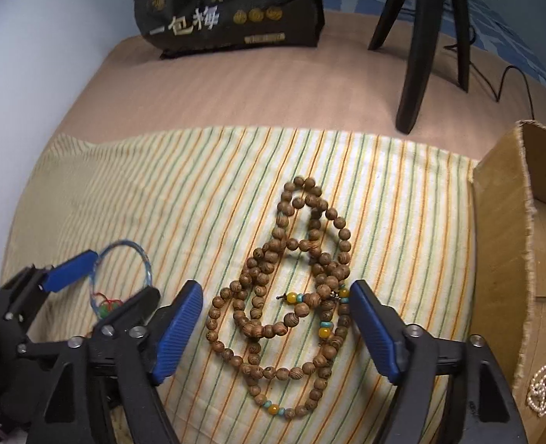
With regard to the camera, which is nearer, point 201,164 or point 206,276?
point 206,276

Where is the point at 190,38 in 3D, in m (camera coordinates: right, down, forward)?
(-0.104, -0.229, 0.219)

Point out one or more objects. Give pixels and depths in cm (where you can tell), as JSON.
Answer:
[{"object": "cardboard box", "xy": [512, 256]}, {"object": "tripod", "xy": [419, 41], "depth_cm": 10.2}]

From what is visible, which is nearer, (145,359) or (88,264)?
(145,359)

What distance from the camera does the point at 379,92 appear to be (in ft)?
0.548

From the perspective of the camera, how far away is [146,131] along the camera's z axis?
7.83 inches

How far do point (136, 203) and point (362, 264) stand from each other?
6.60 inches

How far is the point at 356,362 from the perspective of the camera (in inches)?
4.01

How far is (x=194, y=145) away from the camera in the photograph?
0.174 m

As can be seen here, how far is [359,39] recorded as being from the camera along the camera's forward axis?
0.670ft

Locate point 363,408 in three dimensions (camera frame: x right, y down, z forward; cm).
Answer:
(4.8, 9.9, 9.0)

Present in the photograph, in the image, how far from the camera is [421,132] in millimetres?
148

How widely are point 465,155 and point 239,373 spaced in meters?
0.214

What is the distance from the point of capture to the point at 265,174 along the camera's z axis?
0.151 m

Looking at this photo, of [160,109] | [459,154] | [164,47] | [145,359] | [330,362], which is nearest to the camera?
[145,359]

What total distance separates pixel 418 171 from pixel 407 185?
0.050 feet

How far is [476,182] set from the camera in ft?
0.366

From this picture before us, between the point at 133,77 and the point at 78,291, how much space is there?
0.301m
